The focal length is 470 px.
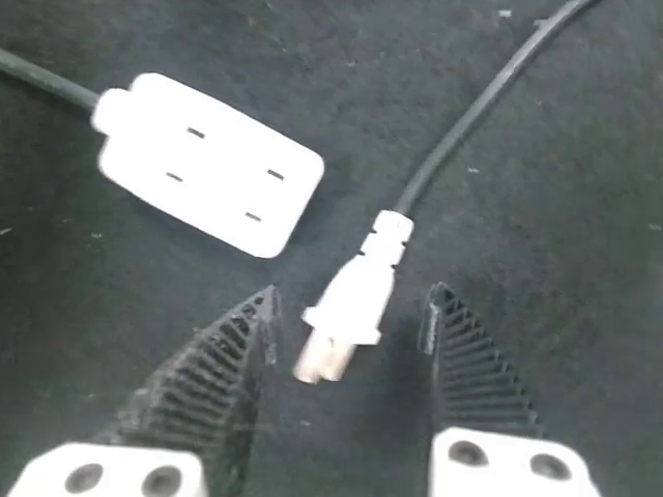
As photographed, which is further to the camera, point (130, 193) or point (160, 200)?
point (130, 193)

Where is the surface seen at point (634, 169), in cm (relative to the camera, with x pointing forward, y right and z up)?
(13.5, 8.8, 2.1)

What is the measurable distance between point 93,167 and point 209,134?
0.044 metres

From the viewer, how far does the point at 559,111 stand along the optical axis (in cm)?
13.0

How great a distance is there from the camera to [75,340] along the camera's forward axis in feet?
0.465

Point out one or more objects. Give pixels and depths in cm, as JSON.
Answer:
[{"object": "bench", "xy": [601, 238], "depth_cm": 13.9}, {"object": "socket", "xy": [208, 176], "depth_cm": 10.9}, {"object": "slim plug", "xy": [346, 305], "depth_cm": 11.8}]

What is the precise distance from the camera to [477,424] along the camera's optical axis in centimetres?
8.4

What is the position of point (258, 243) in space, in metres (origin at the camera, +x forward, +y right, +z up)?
(0.112, -0.016, -0.001)

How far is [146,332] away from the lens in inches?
5.61

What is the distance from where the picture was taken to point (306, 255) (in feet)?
0.456

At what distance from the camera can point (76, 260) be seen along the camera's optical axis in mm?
136

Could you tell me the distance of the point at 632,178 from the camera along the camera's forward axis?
135 mm

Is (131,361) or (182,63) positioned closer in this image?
(182,63)

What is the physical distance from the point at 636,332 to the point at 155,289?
14.9 cm

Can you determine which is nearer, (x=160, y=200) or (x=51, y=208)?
(x=160, y=200)

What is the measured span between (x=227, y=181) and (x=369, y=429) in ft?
0.310

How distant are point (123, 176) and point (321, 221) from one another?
0.176ft

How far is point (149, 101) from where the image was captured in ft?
0.350
